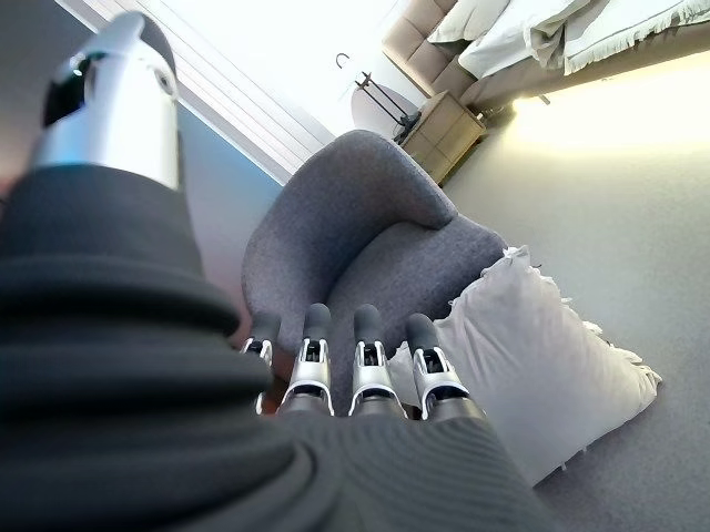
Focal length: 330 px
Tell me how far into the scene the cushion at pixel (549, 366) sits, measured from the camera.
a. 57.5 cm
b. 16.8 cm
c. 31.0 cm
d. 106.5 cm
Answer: a
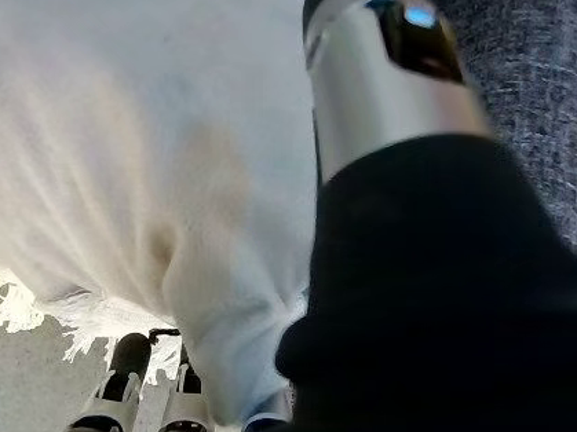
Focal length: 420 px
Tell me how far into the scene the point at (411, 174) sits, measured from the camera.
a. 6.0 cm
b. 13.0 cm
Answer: a
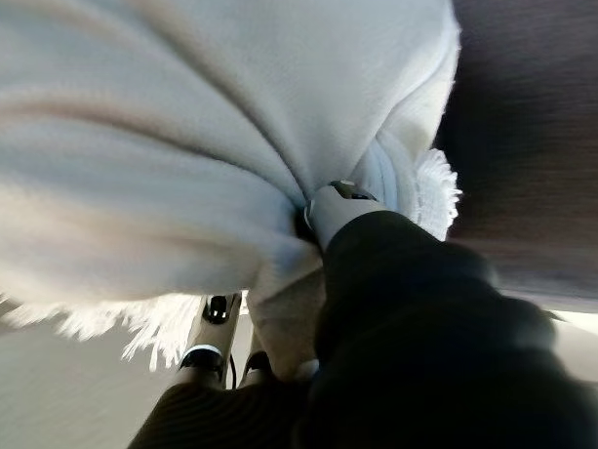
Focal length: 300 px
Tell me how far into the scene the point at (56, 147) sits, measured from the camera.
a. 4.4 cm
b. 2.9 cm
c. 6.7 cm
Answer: c
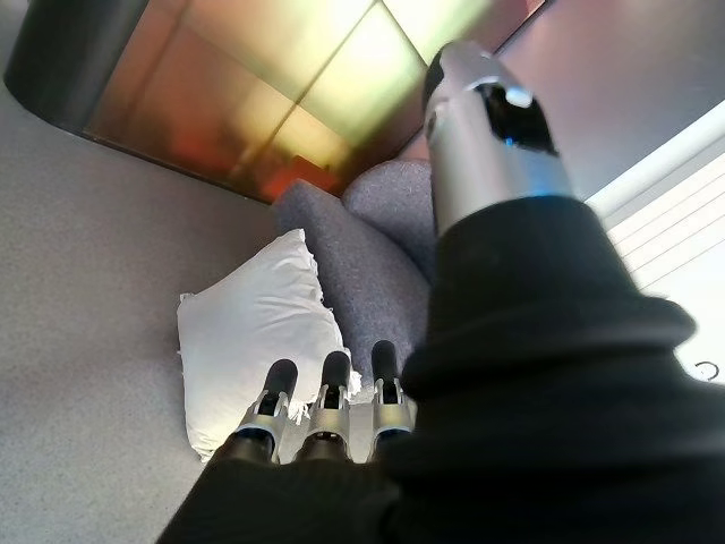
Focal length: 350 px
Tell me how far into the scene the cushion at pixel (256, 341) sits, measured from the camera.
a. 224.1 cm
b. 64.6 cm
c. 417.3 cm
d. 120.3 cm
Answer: b
